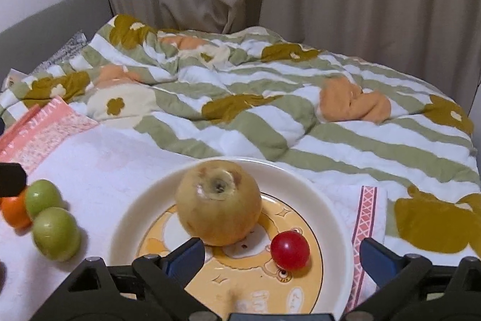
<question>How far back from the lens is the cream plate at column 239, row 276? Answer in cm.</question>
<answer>approx. 20.7 centimeters</answer>
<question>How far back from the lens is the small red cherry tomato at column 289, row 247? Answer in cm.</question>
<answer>approx. 20.3 centimeters</answer>
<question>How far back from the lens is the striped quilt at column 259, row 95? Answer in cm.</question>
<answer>approx. 76.8 centimeters</answer>
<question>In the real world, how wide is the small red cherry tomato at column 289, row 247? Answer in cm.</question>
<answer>approx. 3.1 centimeters</answer>
